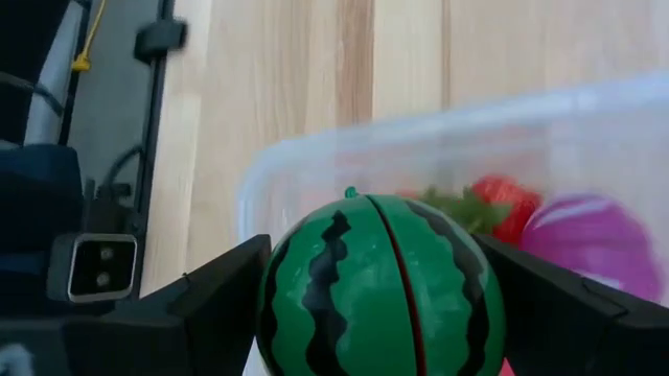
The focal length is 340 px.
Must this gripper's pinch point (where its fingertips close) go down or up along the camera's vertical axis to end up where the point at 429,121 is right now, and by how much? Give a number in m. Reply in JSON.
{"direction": "up", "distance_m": 0.041}

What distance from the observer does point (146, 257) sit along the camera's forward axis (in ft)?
0.872

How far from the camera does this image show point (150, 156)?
0.281 m

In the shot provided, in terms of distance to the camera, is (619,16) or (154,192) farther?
(154,192)

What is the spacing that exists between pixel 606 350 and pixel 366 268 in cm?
4.3

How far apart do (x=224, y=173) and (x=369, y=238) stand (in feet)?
0.656

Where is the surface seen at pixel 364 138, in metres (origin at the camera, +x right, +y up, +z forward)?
(0.010, 0.018, 0.120)

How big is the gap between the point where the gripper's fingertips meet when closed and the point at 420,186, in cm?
9.5

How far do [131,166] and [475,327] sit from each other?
0.292 m

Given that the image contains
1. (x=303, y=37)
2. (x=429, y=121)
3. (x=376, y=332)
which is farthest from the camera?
(x=303, y=37)

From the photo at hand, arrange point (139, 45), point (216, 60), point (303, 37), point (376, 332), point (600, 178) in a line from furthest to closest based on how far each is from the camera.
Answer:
point (139, 45) → point (216, 60) → point (303, 37) → point (600, 178) → point (376, 332)

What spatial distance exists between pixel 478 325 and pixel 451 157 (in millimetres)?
136

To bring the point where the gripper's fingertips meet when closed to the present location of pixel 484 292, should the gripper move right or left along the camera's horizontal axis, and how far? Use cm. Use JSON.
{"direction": "right", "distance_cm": 2.0}

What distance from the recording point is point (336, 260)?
0.225ft

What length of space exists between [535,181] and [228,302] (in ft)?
0.533

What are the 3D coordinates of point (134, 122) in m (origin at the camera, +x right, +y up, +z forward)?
(-0.177, 0.059, 0.296)

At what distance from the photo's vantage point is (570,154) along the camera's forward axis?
16.8 cm

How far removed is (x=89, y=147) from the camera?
5.211ft

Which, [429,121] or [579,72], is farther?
[579,72]

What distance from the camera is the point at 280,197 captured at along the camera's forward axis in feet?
0.746

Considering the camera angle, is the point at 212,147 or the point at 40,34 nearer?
the point at 212,147

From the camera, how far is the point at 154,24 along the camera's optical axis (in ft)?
0.953

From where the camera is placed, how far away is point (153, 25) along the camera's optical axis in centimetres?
29.1

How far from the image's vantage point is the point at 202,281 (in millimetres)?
71

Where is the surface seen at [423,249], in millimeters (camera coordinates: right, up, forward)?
(18, -12, 70)

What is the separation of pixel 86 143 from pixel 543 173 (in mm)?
1942

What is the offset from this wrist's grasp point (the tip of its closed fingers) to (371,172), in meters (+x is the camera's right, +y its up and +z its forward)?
(0.011, 0.029, 0.097)
